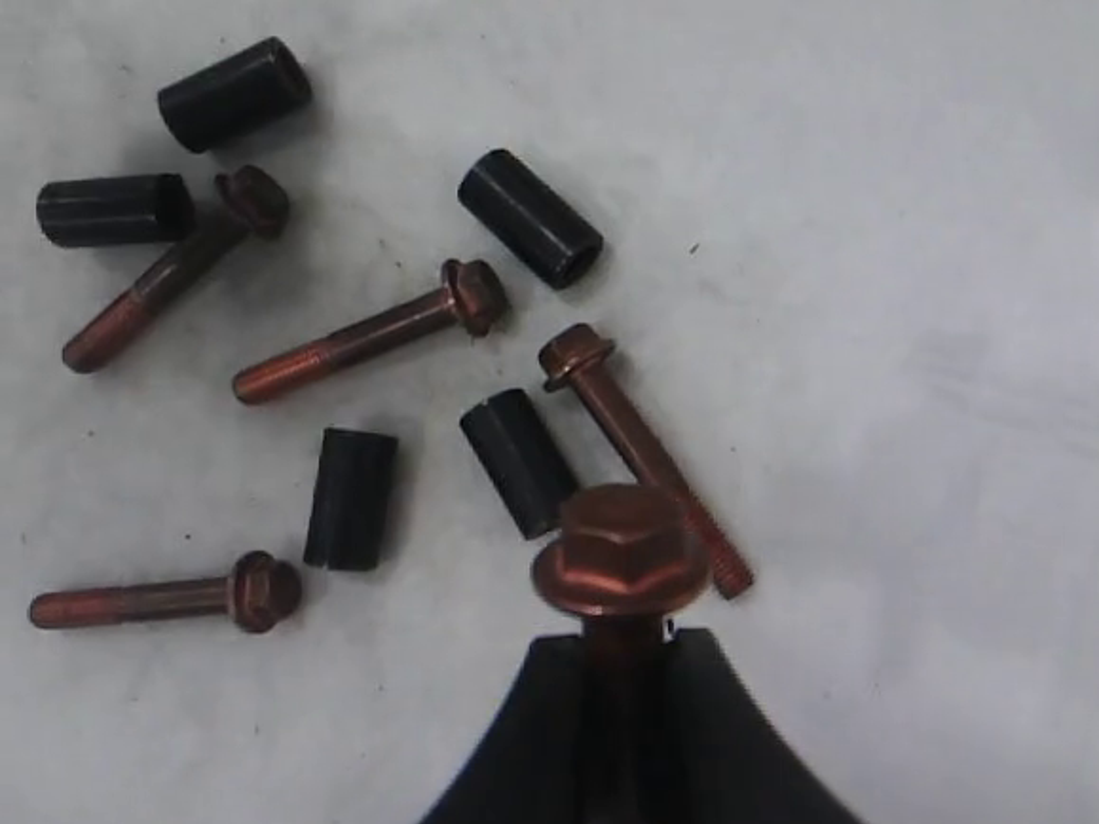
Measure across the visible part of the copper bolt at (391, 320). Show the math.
Real size ≈ 6.2 cm
Opposite edges: (271, 357), (502, 287)
Apparent size = sqrt((502 - 271)^2 + (357 - 287)^2) = 241 px
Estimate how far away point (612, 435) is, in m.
0.216
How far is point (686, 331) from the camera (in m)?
0.222
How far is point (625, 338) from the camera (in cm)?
22.4
